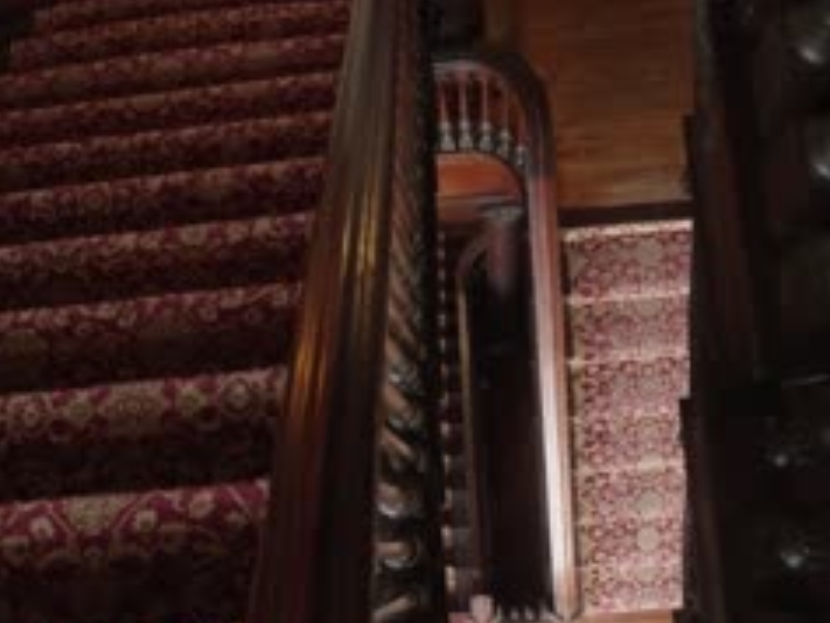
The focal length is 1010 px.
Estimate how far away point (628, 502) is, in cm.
389.0
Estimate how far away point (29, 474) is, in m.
1.975
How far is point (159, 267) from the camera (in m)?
2.297
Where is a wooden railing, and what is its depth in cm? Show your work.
Position in the image: (527, 145)
Endpoints: (492, 54), (576, 614)
Size in pixels = √((576 - 492)² + (614 - 54)²) = 566 px
Actual size ≈ 216.0 cm
Distance = focal length × actual size / size in pixels = 1010 × 216.0 / 566 = 385.4 cm
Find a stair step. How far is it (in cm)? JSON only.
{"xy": [22, 348], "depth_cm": 213.2}
